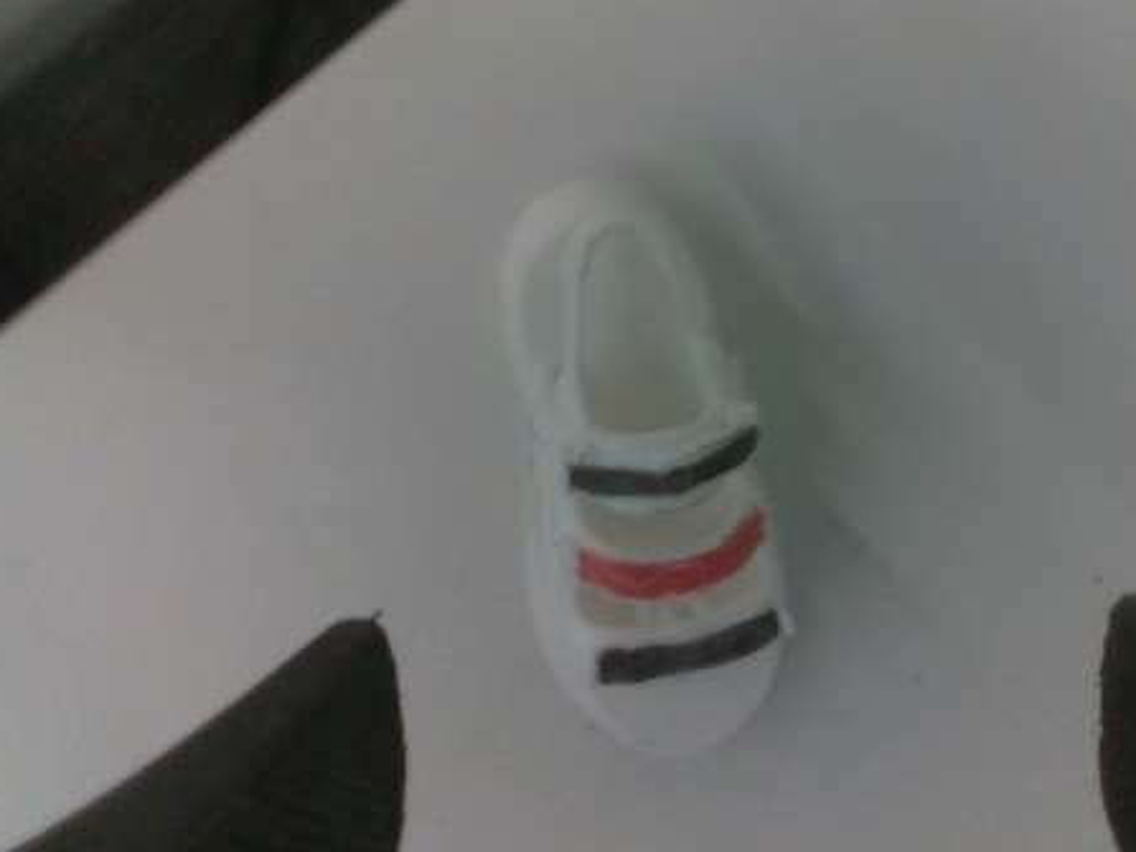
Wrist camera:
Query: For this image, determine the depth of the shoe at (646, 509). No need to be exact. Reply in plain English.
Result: It's roughly 255 millimeters from the lens.
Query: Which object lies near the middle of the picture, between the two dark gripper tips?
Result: It is a white shoe.
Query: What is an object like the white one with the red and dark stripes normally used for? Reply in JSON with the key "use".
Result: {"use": "worn on the foot"}
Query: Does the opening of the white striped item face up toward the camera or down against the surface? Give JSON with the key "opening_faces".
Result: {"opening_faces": "up"}
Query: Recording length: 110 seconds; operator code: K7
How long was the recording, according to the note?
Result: 110 seconds
